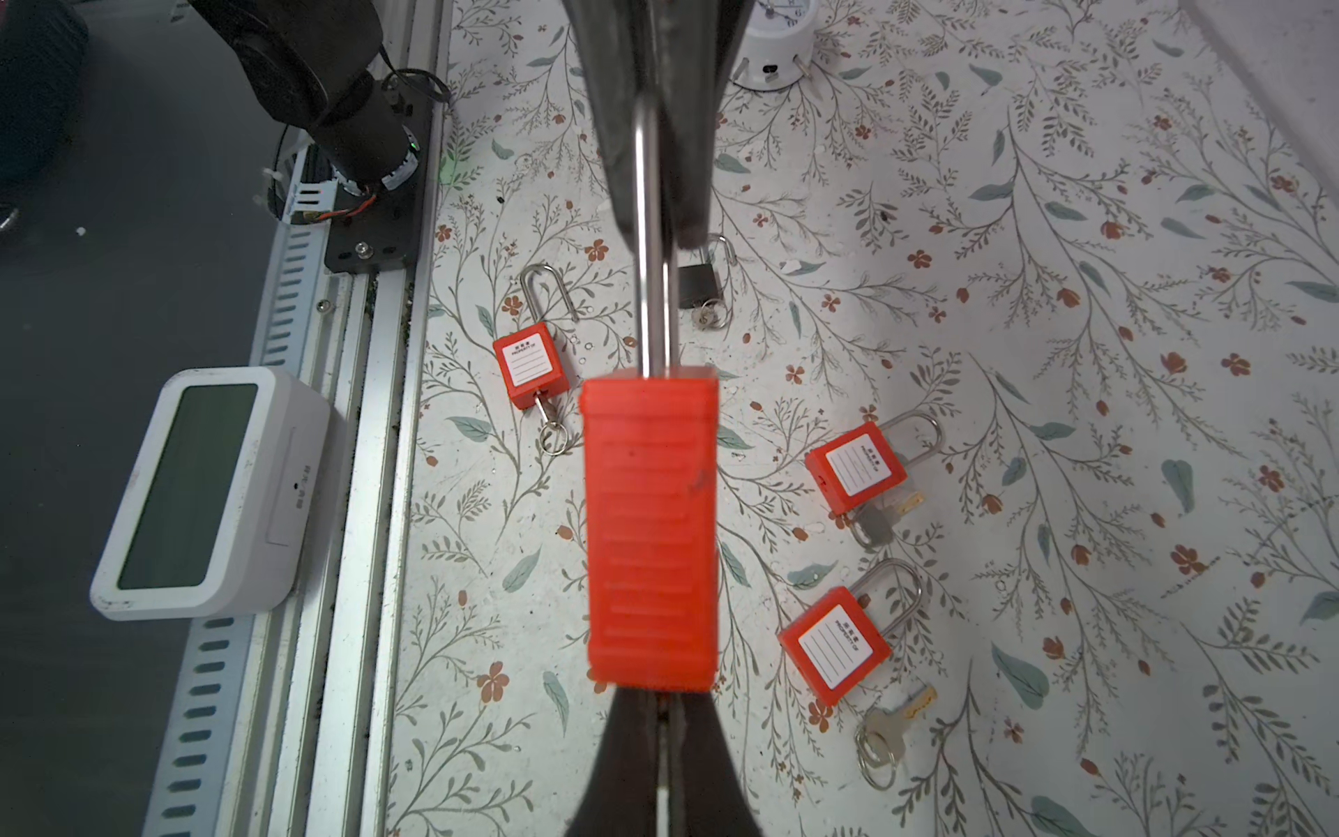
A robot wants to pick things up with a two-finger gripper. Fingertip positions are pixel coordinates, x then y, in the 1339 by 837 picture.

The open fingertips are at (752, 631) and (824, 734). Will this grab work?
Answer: No

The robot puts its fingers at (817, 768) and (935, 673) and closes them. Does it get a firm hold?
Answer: No

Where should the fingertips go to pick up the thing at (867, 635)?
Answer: [[780, 683], [872, 603]]

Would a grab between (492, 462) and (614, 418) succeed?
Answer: No

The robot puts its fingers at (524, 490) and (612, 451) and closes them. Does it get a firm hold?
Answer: No

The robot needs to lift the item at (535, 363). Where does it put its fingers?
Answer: [[500, 408], [582, 373]]

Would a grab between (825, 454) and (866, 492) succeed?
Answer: No

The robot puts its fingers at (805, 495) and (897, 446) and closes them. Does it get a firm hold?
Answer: Yes

